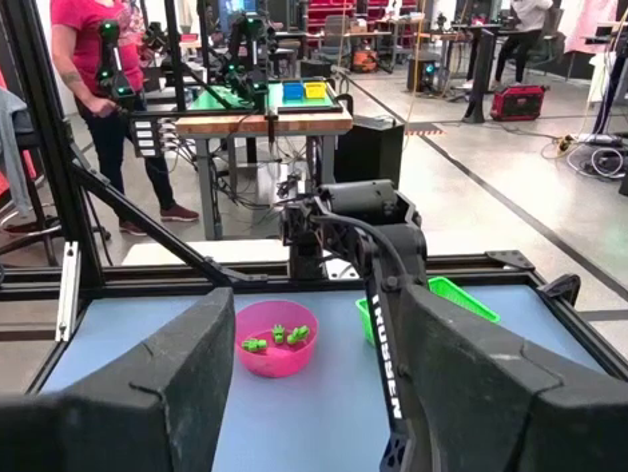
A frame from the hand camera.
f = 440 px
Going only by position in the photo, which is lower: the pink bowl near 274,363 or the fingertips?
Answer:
The pink bowl near 274,363 is lower in the photo.
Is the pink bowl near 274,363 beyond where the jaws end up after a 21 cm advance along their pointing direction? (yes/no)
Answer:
yes
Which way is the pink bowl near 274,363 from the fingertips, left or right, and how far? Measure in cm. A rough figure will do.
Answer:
For the pink bowl near 274,363: 1 cm left.
